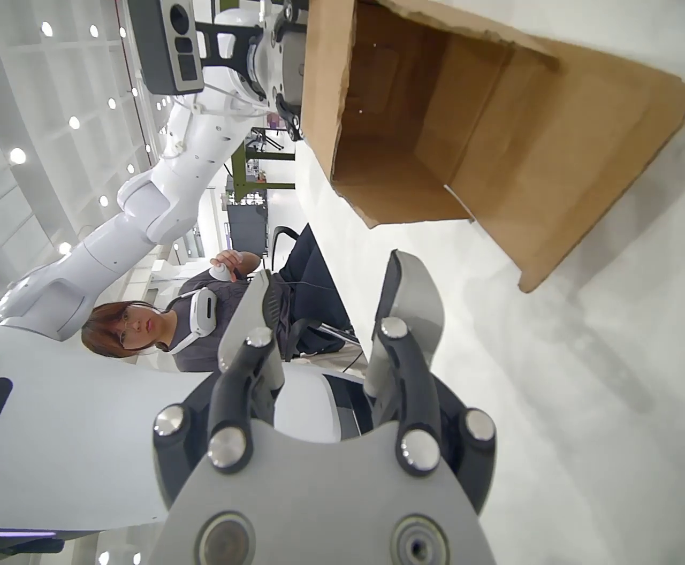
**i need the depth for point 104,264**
423 millimetres

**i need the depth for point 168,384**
387 millimetres

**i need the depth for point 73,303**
439 millimetres

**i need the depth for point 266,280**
115 millimetres

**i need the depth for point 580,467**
96 millimetres

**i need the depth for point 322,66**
131 millimetres

